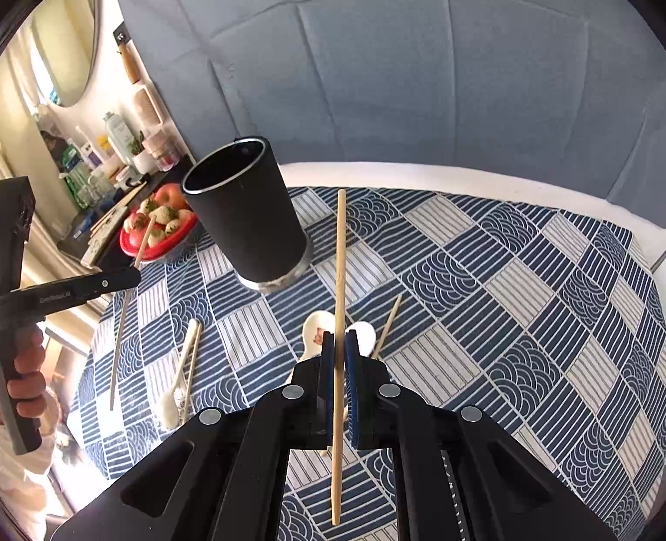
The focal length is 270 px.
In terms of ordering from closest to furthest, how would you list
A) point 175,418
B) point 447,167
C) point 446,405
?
point 446,405, point 175,418, point 447,167

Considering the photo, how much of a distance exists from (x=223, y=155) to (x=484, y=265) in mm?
345

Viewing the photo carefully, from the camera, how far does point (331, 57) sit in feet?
0.98

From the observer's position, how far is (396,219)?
363mm

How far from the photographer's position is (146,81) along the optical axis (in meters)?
0.37

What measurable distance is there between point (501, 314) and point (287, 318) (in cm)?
24.8

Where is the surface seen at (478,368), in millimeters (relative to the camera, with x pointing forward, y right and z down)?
(228, 146, 98)

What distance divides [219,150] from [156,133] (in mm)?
376

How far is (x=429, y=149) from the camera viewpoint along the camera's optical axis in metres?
0.39

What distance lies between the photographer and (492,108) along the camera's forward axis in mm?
284

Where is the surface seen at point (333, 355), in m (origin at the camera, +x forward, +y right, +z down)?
(0.104, 0.000, 0.034)

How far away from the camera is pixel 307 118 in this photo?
40.6 cm

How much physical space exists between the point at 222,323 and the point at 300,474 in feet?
0.68

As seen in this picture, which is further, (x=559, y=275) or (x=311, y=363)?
(x=559, y=275)

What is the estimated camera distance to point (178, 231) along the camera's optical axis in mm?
359

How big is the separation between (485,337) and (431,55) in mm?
364

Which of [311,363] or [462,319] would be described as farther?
[462,319]

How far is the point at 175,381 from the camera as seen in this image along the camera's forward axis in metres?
0.27

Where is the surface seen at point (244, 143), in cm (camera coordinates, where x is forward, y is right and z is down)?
(27.2, -10.3, -14.8)

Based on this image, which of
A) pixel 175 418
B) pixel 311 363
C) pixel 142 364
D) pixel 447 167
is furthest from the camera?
pixel 447 167

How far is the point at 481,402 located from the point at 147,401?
40.6 cm

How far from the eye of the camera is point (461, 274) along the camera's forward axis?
29.4cm

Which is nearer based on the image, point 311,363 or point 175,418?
point 311,363
